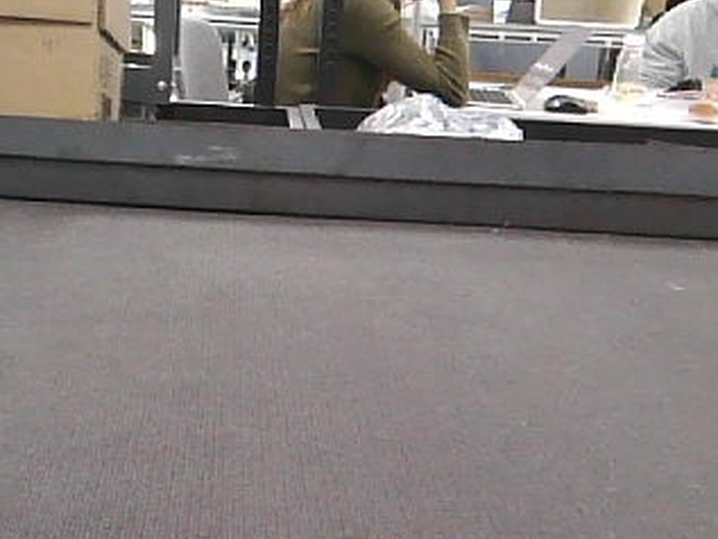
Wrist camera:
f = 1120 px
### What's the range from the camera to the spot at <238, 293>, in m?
0.812 meters

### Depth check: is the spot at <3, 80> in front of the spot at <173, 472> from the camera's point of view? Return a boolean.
false

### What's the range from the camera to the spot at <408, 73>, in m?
2.310 meters

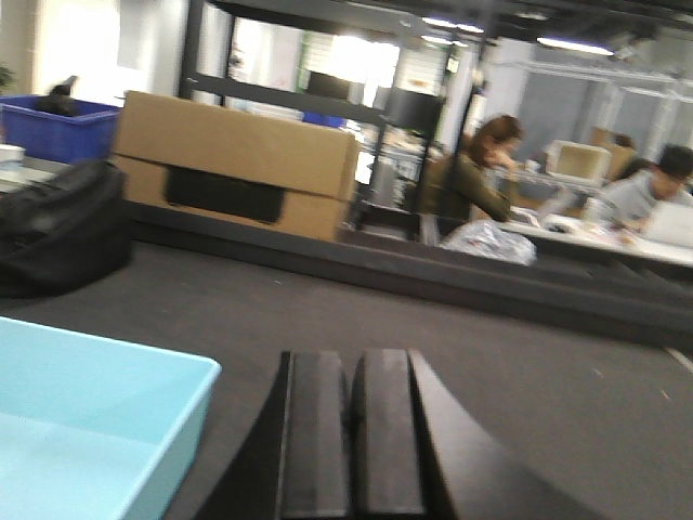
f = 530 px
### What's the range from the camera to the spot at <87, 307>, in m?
0.790 meters

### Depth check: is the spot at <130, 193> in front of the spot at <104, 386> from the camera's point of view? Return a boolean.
false

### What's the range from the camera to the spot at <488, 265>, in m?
1.301 meters

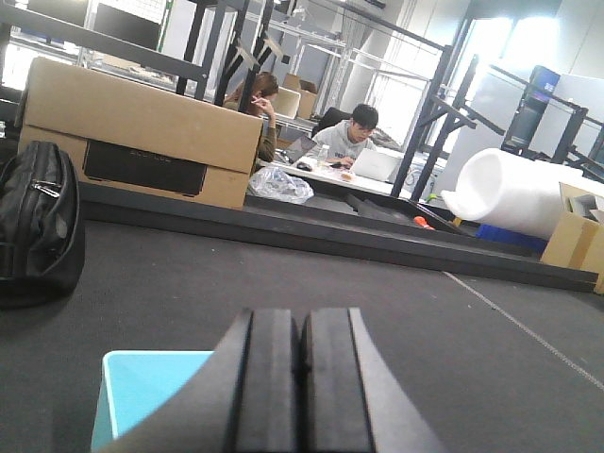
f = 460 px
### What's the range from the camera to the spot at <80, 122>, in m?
0.934 meters

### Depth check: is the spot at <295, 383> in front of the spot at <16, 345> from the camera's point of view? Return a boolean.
true

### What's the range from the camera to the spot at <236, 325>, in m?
0.104 meters

